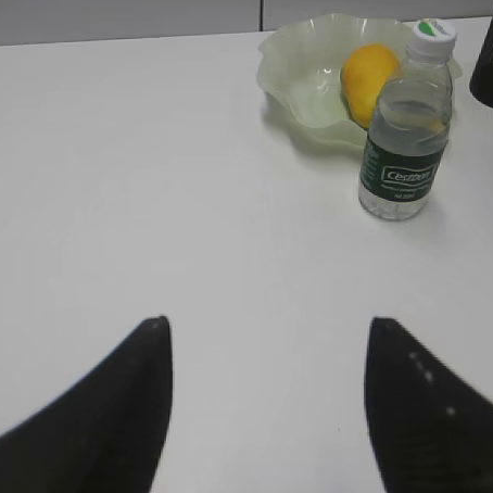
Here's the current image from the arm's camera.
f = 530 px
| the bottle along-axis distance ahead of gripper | 30.7 cm. |
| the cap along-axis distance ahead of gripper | 28.7 cm. |
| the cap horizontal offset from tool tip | Right: 11.7 cm. |
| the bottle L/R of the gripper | Right. |
